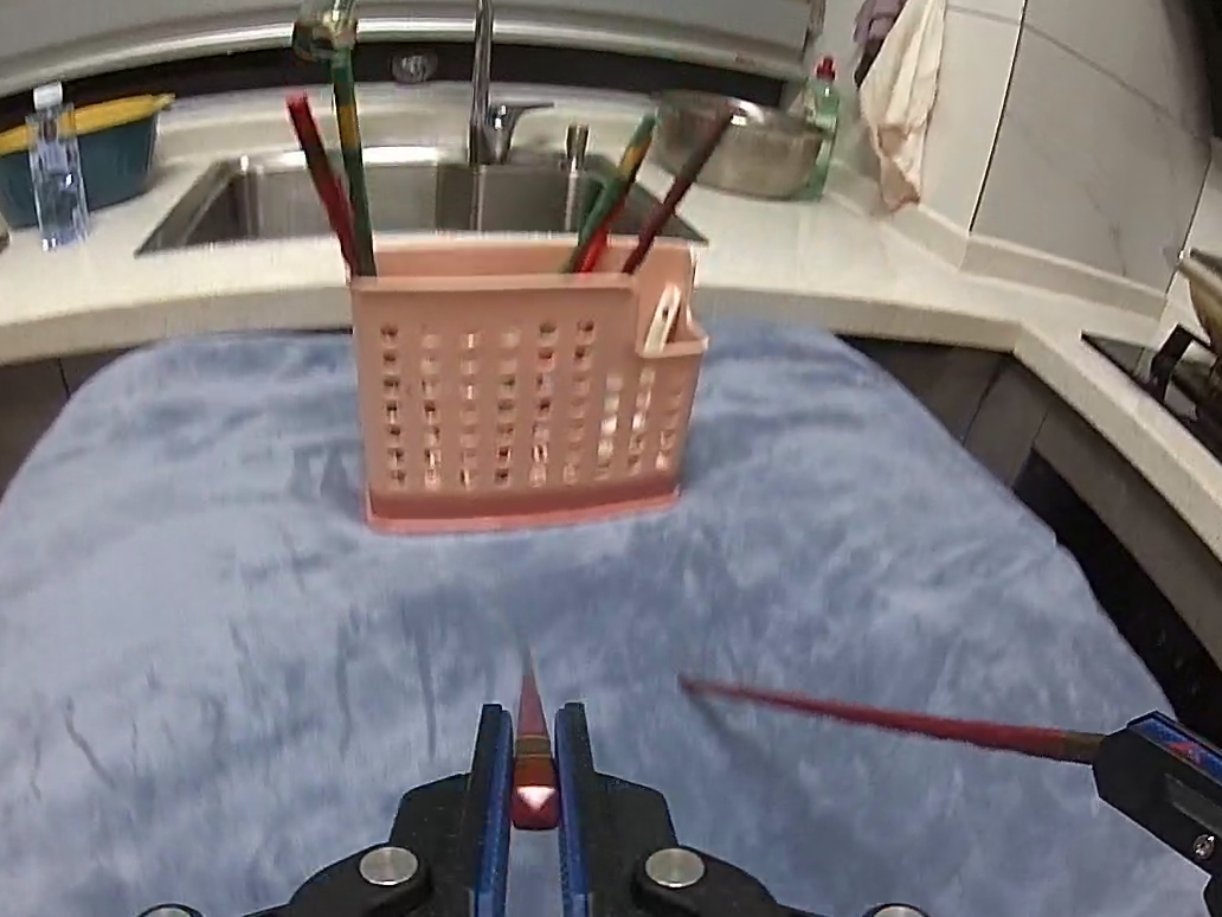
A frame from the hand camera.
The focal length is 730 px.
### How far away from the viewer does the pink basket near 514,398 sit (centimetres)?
35.9 cm

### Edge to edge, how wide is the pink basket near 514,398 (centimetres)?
17.8 cm

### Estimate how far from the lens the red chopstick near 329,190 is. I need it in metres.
0.274 m

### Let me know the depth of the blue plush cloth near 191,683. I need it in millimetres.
308 mm

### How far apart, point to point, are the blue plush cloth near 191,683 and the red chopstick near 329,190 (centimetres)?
22.8 cm

